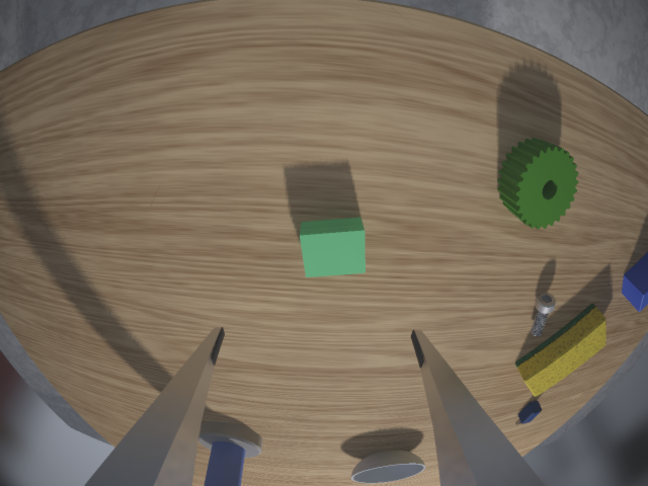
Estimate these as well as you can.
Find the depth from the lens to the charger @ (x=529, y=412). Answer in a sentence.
The distance between the lens and the charger @ (x=529, y=412) is 31.2 centimeters.
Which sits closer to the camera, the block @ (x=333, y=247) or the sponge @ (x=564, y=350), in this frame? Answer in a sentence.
Between the block @ (x=333, y=247) and the sponge @ (x=564, y=350), the lens is nearest to the block.
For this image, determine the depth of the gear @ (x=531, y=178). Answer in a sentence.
The estimated depth of the gear @ (x=531, y=178) from the camera is 13.4 centimeters.
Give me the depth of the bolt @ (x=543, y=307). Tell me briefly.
The bolt @ (x=543, y=307) lies at roughly 19.6 centimeters from the camera.
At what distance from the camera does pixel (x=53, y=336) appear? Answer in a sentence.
From the viewpoint of this photo, pixel (x=53, y=336) is 24.6 centimeters away.
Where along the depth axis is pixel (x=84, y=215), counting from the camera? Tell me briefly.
Measured from the camera, pixel (x=84, y=215) is 16.7 centimeters away.
